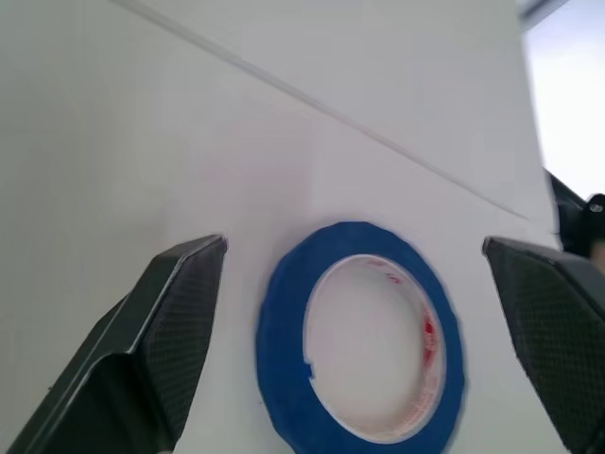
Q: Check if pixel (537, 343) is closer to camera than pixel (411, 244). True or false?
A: True
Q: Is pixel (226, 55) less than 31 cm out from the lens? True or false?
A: True
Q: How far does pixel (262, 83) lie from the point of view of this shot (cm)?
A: 20.0 cm
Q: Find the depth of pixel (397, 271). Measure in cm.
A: 20.0 cm
